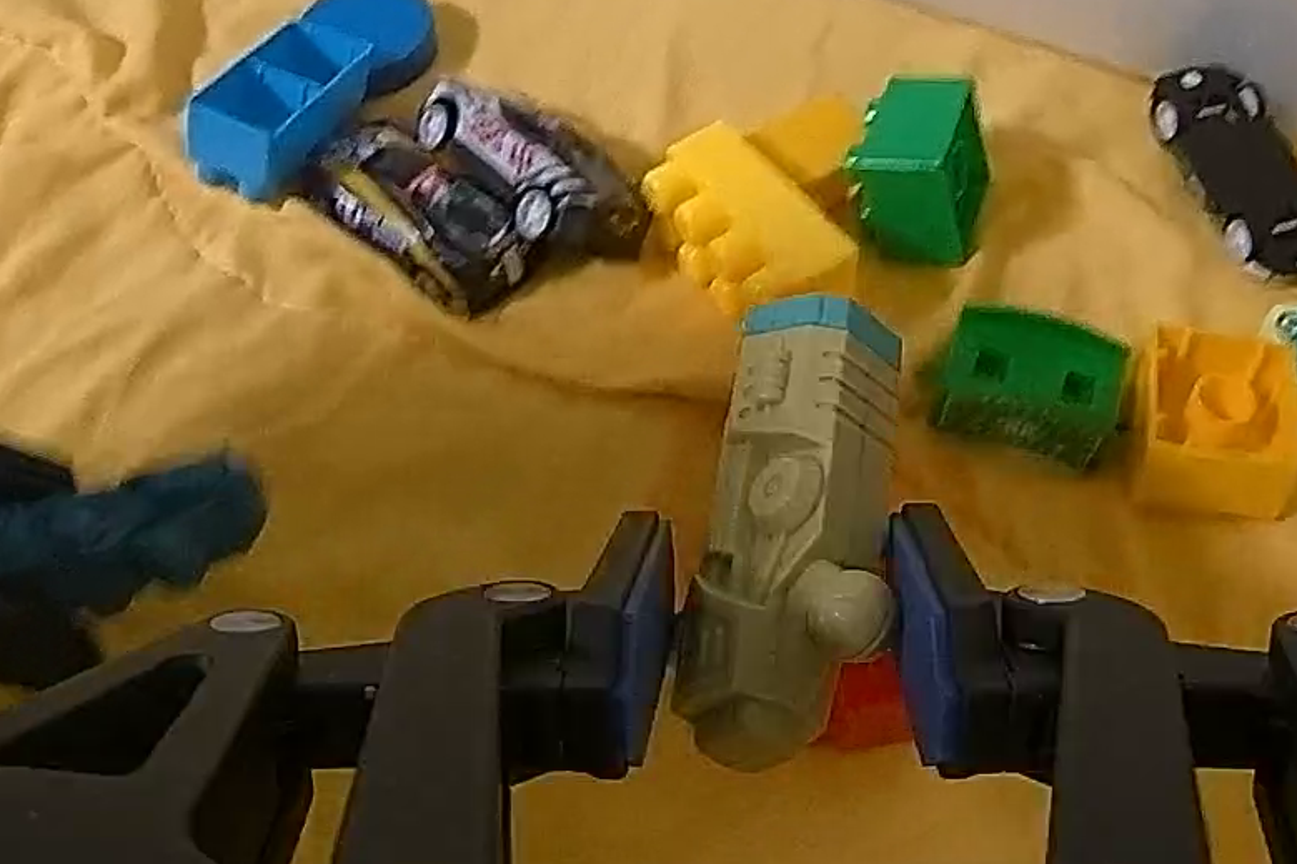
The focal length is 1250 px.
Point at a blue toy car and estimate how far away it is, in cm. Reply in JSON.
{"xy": [308, 94], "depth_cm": 26.7}
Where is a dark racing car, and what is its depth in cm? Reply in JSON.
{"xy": [478, 197], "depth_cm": 25.7}
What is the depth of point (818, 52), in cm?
31.7
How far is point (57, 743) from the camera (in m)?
0.067
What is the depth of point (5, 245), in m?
0.251
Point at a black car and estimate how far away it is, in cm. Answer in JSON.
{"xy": [1254, 175], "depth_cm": 28.1}
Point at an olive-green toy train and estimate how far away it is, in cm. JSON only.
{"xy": [800, 448], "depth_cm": 13.7}
